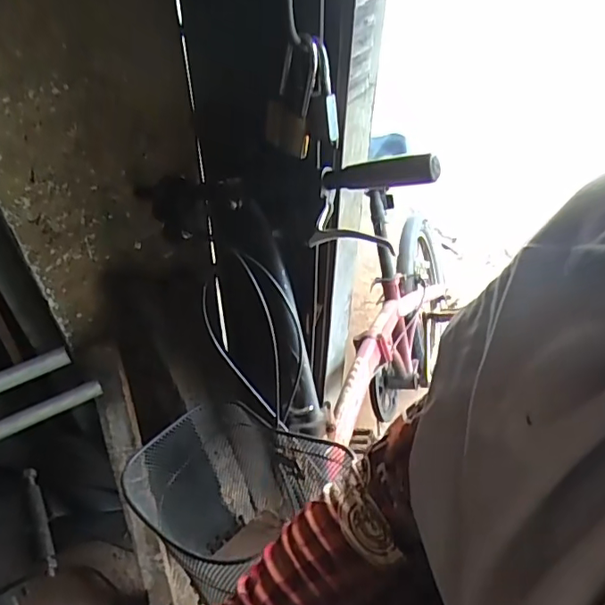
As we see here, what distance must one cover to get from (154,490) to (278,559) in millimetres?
848

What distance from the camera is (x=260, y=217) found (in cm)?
69.5

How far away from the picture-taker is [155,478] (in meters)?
1.09

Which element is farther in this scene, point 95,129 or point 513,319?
point 95,129

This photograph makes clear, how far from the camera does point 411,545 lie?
0.32 m

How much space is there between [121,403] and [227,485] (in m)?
0.30

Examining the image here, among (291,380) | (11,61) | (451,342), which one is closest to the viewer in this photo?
(451,342)

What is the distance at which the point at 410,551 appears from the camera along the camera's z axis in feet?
1.04

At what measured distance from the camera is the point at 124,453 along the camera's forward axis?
1048 millimetres

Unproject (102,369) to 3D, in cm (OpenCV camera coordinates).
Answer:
(-37.0, 12.4, 100.3)

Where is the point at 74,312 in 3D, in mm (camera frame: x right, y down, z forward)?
(-397, 18, 947)

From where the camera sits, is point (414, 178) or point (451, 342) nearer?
point (451, 342)

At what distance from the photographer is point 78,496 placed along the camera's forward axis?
1.17m

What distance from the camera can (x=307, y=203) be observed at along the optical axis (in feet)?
2.14

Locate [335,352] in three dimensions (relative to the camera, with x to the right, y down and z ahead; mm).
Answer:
(63, 95, 1043)

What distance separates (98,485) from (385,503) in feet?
3.35

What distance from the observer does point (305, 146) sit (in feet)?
1.83

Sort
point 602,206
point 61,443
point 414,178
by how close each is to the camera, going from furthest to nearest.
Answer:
point 61,443 > point 414,178 > point 602,206

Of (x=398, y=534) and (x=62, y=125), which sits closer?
(x=398, y=534)

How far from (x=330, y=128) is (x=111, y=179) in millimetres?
451

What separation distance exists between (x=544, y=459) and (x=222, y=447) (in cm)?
96.3

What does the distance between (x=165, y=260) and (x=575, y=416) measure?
81.5 cm

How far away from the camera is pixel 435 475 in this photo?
0.892ft
